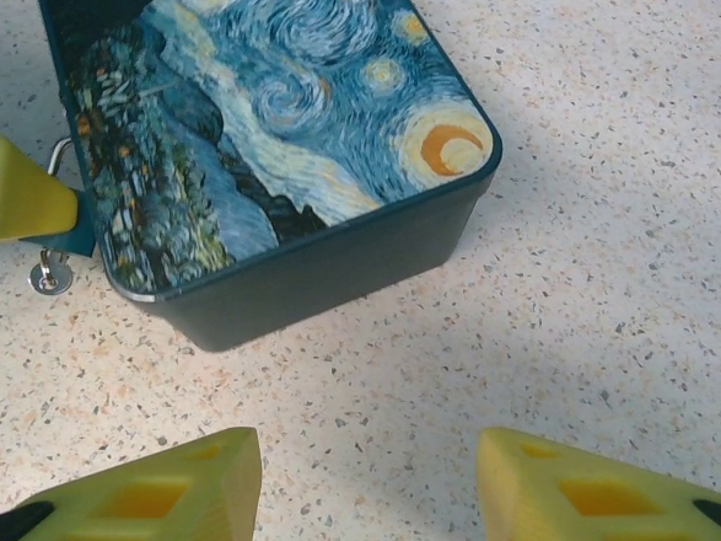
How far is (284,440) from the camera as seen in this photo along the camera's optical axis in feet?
0.626

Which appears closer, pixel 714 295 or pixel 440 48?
pixel 440 48

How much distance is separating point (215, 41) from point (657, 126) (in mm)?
226

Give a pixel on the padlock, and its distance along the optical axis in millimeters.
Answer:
(50,274), 216 millimeters

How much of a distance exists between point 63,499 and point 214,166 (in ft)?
0.353

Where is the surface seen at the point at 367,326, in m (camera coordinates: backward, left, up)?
(-0.209, -0.003, -0.024)

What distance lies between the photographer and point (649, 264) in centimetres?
22.3

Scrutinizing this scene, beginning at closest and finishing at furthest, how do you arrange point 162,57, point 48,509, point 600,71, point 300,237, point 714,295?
point 48,509 → point 300,237 → point 162,57 → point 714,295 → point 600,71

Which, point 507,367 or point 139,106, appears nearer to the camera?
point 139,106

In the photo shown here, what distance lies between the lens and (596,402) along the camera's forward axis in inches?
7.81

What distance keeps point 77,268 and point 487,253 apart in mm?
188

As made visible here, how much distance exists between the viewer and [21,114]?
0.250 metres

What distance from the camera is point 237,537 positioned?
8.0 centimetres

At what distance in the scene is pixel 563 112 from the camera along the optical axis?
25.6cm

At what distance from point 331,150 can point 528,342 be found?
0.121 meters

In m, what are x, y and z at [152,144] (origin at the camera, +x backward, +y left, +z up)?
(-0.155, 0.067, 0.041)

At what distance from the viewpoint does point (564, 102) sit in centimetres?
25.9

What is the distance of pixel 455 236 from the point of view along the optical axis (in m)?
0.191
